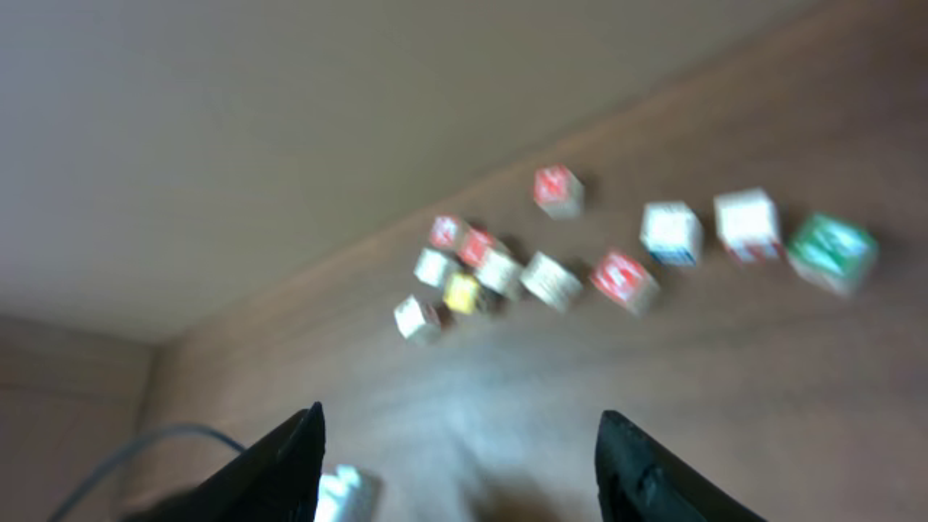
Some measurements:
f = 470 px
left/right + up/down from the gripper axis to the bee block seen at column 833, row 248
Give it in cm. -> The in-plane displacement from the gripper axis to the bee block seen at column 833, row 248 amounts to 21.7 cm to the right and 3.6 cm down.
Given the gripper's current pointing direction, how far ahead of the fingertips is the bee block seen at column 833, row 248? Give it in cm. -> 18.0 cm along the approach axis.
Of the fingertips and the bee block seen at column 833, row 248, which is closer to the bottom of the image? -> The fingertips are nearer the bottom of the image than the bee block seen at column 833, row 248.
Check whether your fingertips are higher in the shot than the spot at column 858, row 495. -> Yes.
